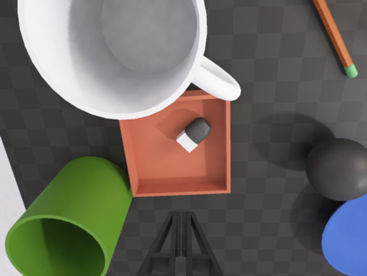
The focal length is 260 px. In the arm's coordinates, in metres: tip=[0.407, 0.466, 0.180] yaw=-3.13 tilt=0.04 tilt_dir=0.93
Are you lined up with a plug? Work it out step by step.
Plug: at (194, 133)
Spot straight below the gripper: (187, 121)
Offset right in the image ~ 0.007 m
Offset up in the image ~ -0.005 m
Image right, in the arm's axes = (cos(yaw), sin(yaw)) = (cos(-3.13), sin(-3.13)) = (-1.000, -0.012)
Image up, in the arm's axes = (-sin(yaw), cos(yaw)) = (0.012, -1.000)
Move = offset right * image right + offset up * image up = 0.007 * (-1.000, -0.012) + (-0.005) * (0.012, -1.000) = (-0.007, 0.005) m
Goal = tip + move = (0.407, 0.466) + (-0.007, 0.005) = (0.400, 0.471) m
Length of the move = sqrt((-0.007)**2 + 0.005**2) = 0.009 m
Lined up (within 0.02 m)? 0.009 < 0.02, so yes
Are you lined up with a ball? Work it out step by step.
Ball: at (338, 169)
Spot straight below the gripper: (187, 121)
Offset right in the image ~ 0.126 m
Offset up in the image ~ -0.020 m
Image right, in the arm's axes = (cos(yaw), sin(yaw)) = (cos(-3.13), sin(-3.13)) = (-1.000, -0.012)
Image up, in the arm's axes = (-sin(yaw), cos(yaw)) = (0.012, -1.000)
Move = offset right * image right + offset up * image up = 0.126 * (-1.000, -0.012) + (-0.020) * (0.012, -1.000) = (-0.126, 0.018) m
Goal = tip + move = (0.407, 0.466) + (-0.126, 0.018) = (0.281, 0.484) m
Length of the move = sqrt((-0.126)**2 + 0.018**2) = 0.127 m
Lined up (within 0.02 m)? 0.127 >= 0.02, so no
